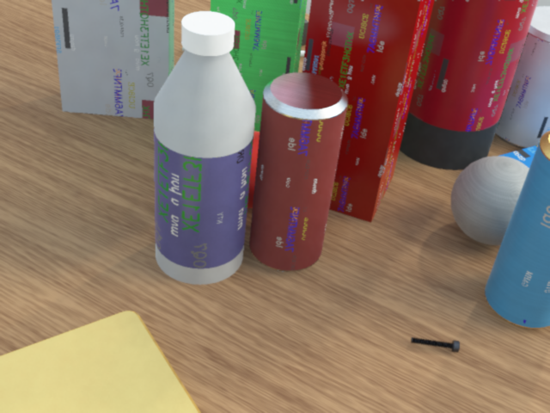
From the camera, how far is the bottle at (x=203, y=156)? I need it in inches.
17.8 inches
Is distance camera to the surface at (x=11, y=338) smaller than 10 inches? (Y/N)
N
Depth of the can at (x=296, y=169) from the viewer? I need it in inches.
18.8 inches
